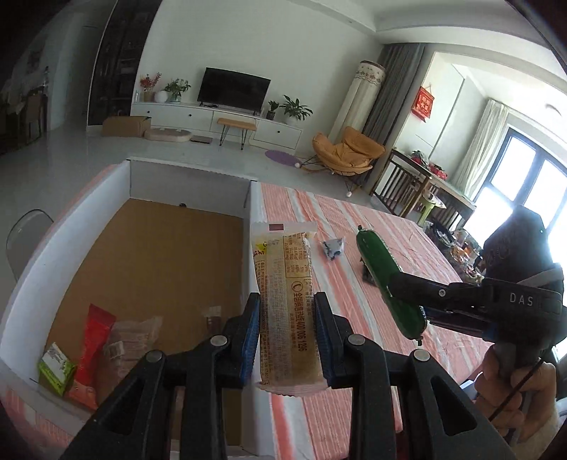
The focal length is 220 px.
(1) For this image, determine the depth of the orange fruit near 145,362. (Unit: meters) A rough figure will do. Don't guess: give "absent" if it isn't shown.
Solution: absent
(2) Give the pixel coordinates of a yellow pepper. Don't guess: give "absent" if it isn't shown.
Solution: absent
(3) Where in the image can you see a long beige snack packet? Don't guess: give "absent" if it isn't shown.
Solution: 284,301
